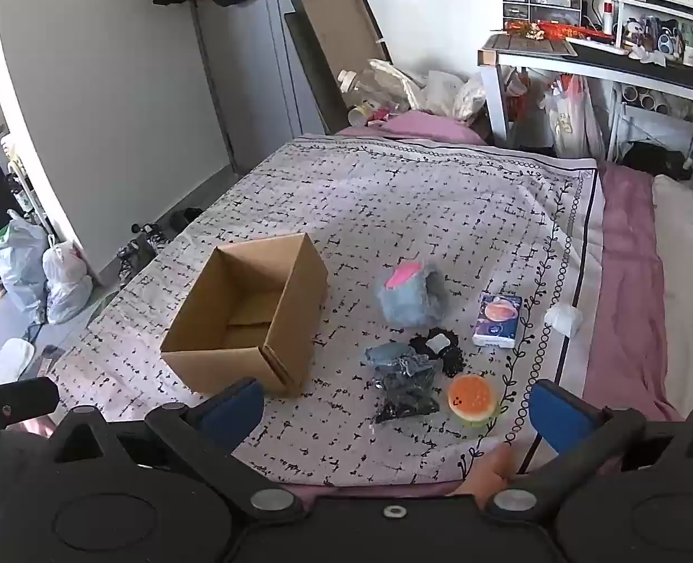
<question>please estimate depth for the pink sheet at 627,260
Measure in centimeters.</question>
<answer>~50.5 cm</answer>
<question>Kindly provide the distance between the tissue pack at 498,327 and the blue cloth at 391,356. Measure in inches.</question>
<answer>~5.2 in</answer>
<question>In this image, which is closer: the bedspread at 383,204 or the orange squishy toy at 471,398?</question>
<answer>the orange squishy toy</answer>
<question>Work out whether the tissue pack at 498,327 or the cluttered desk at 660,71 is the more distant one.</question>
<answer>the cluttered desk</answer>
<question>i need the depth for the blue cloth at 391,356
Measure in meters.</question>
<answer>~0.445 m</answer>
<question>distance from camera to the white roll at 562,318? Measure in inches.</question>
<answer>~17.6 in</answer>
